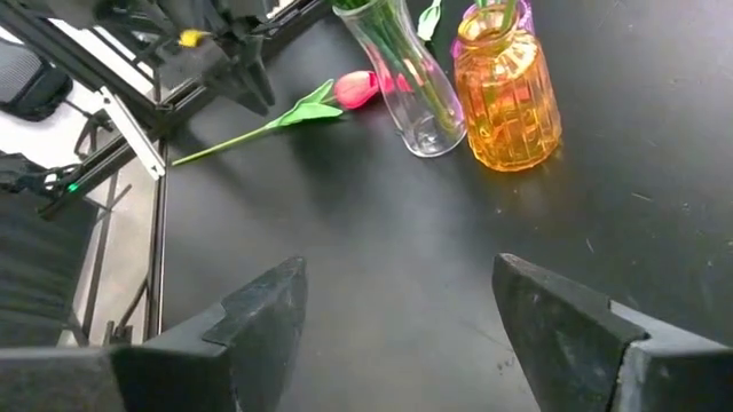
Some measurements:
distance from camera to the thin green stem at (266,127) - 19 inches.
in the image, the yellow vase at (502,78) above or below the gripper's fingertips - Above.
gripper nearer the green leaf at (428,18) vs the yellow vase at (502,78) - The yellow vase.
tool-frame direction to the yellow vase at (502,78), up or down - Up.
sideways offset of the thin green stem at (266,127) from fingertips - 6 inches left.
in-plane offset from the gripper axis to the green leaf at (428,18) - 2 inches right, 4 inches up.
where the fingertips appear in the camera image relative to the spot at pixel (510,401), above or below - Above.
